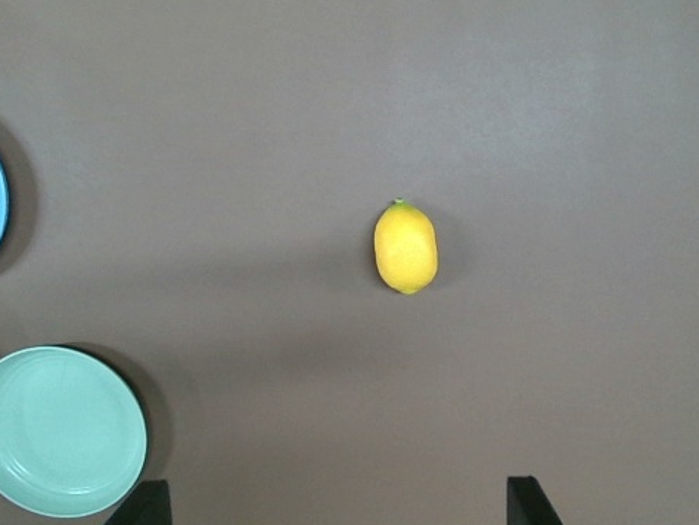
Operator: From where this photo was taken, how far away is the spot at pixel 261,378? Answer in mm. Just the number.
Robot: 625
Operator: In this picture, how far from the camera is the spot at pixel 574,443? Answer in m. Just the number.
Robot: 0.604
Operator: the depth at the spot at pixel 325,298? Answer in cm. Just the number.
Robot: 60.4
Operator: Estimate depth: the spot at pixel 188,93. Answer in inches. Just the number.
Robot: 22.9
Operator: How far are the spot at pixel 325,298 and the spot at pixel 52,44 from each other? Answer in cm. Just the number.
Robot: 37.3
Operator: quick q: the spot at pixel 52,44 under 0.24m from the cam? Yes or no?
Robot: No.
